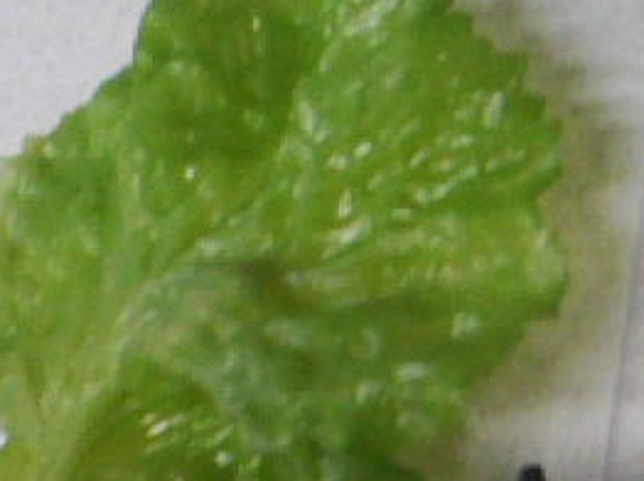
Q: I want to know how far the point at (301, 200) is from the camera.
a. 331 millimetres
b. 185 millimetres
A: b
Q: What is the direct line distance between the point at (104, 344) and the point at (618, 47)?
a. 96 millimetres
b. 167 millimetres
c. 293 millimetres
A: a
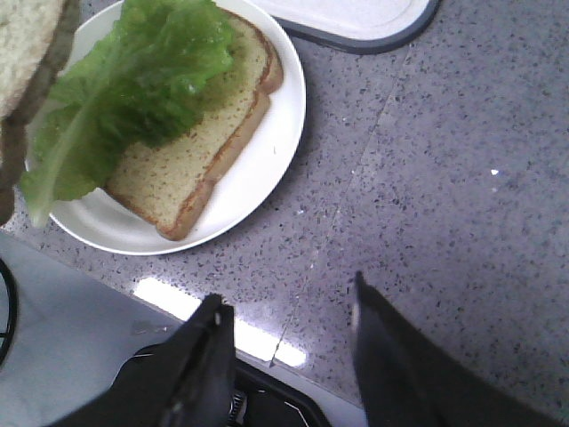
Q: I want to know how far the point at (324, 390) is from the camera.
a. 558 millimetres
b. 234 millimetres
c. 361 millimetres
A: b
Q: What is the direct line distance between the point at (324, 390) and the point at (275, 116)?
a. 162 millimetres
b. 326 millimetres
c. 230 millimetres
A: a
